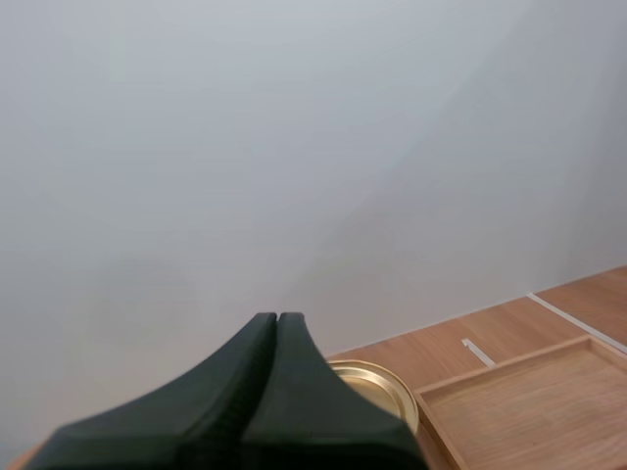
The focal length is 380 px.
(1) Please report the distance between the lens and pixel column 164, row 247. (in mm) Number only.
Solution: 498
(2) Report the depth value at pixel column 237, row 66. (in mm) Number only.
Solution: 450
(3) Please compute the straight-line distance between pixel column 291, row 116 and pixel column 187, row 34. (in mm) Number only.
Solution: 148
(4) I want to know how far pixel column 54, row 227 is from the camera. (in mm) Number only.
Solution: 460
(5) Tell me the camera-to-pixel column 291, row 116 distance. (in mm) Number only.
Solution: 483
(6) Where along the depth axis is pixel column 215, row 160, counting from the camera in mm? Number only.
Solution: 478
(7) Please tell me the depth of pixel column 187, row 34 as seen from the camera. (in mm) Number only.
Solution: 428
